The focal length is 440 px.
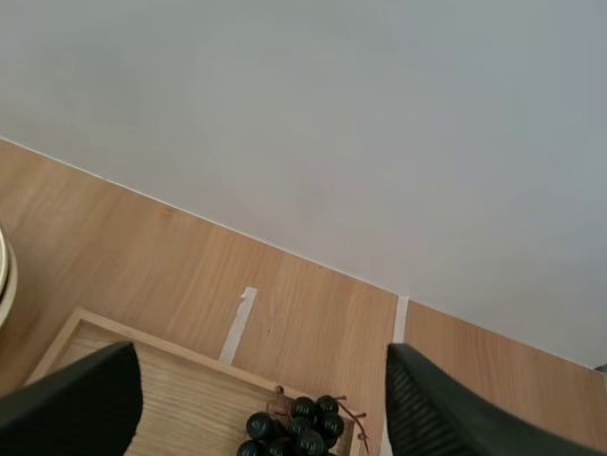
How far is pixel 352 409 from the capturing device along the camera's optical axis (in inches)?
16.02

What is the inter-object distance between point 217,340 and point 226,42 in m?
0.25

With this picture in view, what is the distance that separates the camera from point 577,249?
0.39 metres

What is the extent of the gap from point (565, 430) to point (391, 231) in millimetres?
292

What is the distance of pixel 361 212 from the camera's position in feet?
1.37

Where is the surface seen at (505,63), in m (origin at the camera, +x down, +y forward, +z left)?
(-0.106, 0.284, -0.130)

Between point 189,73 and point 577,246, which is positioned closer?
point 189,73

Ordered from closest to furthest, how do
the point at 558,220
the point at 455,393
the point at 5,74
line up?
the point at 455,393 → the point at 558,220 → the point at 5,74

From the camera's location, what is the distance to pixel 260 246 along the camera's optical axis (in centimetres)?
48.5

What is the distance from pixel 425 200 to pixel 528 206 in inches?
3.30

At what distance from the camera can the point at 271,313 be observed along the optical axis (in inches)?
17.40

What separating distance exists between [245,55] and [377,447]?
13.76 inches

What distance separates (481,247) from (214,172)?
26.3 centimetres

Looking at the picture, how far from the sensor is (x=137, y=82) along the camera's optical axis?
14.53 inches

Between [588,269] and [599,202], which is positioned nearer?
[599,202]

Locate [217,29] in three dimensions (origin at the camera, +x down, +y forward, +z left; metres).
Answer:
(-0.140, 0.316, 0.060)

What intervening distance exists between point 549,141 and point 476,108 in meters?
0.06

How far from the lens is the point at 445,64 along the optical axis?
295 mm

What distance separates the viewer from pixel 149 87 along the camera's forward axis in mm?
369

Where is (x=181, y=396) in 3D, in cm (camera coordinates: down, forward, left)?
(13.9, 36.3, 10.1)

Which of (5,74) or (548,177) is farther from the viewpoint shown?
(5,74)

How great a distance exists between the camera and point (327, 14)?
29.0cm

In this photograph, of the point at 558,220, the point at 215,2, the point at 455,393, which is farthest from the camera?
the point at 558,220
